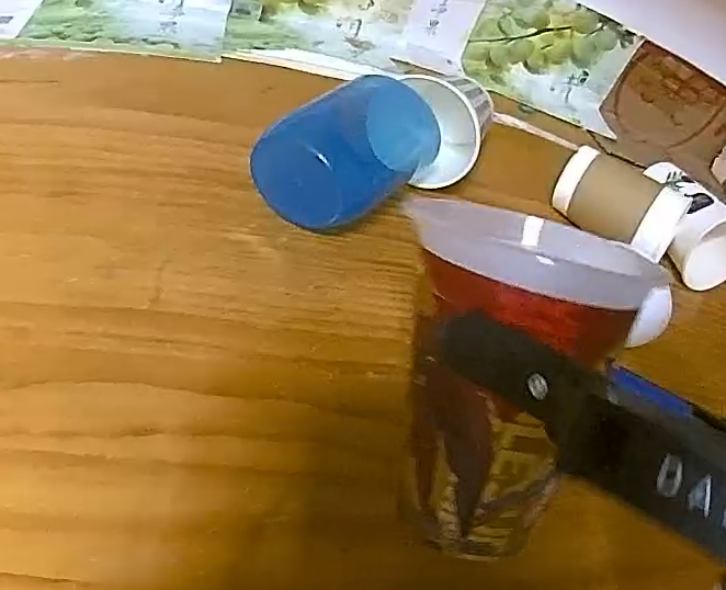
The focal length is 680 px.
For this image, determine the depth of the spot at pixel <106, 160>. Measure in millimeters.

~356 mm

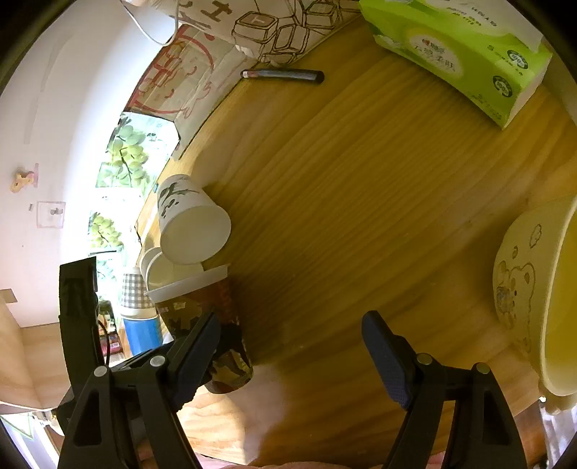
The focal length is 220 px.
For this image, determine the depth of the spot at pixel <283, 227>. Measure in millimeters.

~188 mm

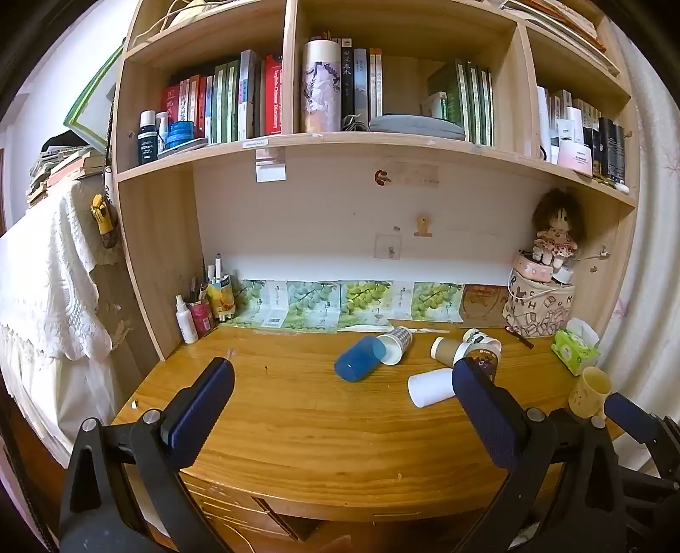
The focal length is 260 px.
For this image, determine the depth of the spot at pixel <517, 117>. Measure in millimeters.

~311 mm

